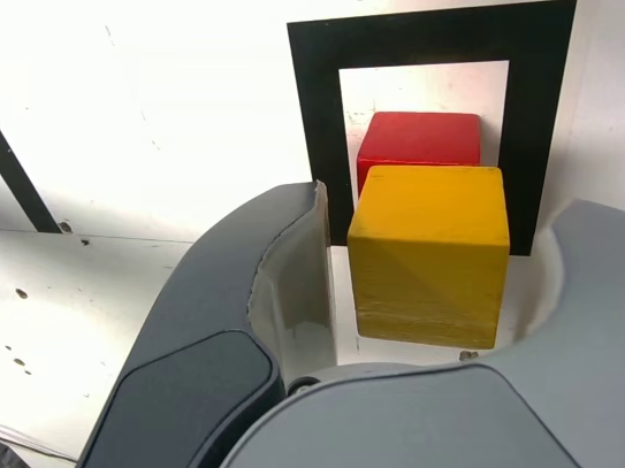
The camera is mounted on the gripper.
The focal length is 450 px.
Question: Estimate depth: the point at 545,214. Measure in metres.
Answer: 0.186 metres

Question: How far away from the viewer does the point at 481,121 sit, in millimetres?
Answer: 170 millimetres

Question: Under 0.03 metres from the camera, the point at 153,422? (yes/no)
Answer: no

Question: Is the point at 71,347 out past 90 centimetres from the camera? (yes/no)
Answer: no

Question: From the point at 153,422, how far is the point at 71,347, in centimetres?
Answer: 36.0 centimetres

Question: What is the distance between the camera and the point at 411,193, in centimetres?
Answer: 12.6 centimetres

